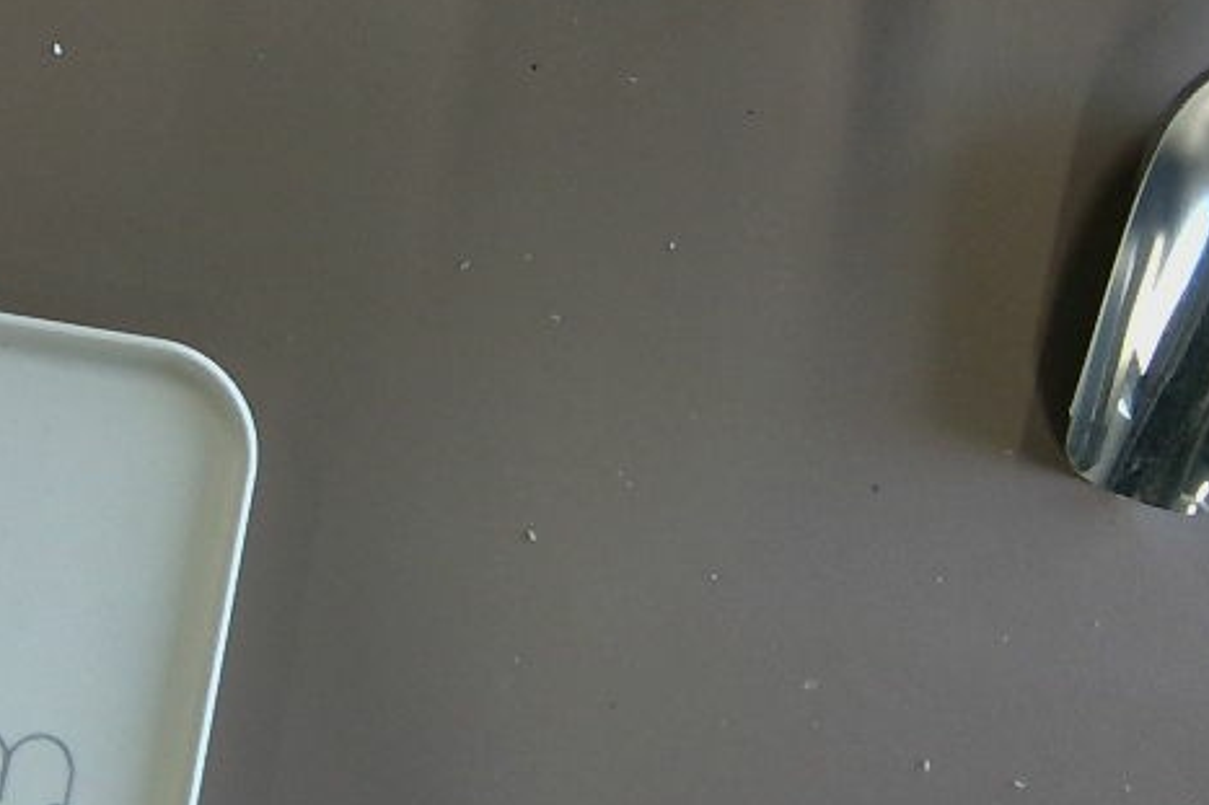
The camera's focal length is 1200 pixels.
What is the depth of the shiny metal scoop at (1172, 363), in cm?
36.3
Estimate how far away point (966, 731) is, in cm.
36.6
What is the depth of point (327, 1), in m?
0.38
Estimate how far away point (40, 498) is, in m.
0.36
